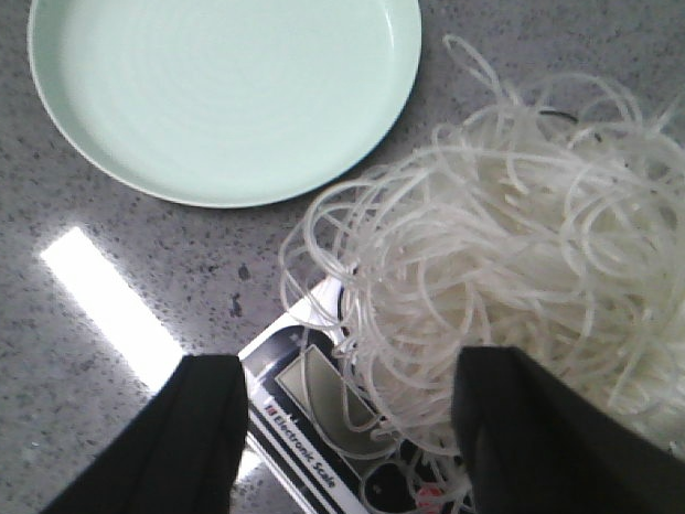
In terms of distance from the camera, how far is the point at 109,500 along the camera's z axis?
0.07 m

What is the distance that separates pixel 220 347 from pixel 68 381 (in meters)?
0.07

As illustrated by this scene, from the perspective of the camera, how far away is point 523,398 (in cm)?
9.3

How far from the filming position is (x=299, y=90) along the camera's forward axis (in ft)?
0.89

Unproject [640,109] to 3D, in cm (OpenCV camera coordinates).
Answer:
(15.7, -7.8, 28.9)

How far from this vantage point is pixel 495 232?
0.565 ft

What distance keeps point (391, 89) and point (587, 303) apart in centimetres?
14.9

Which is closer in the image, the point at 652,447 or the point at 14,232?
the point at 652,447

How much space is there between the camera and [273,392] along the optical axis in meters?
0.23

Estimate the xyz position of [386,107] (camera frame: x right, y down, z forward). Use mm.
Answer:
(21, -72, 260)

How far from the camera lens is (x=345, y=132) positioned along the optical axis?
0.27m

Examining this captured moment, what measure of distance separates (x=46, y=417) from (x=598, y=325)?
22.2 cm

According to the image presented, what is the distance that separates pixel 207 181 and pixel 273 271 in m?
0.05

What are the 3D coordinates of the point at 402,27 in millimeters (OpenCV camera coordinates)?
(30, -115, 270)

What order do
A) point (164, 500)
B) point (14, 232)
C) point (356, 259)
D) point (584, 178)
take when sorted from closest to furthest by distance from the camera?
point (164, 500) → point (584, 178) → point (356, 259) → point (14, 232)

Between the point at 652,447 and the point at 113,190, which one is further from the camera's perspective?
the point at 113,190

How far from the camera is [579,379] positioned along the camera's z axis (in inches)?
6.55

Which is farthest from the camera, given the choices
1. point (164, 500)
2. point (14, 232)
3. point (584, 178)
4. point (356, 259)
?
point (14, 232)

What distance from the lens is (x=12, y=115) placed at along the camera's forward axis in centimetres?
26.0

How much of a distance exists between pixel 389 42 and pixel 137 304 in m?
0.18

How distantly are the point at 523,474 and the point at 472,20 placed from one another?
0.870ft

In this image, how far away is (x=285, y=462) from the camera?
0.738 feet

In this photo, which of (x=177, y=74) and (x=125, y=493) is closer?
(x=125, y=493)
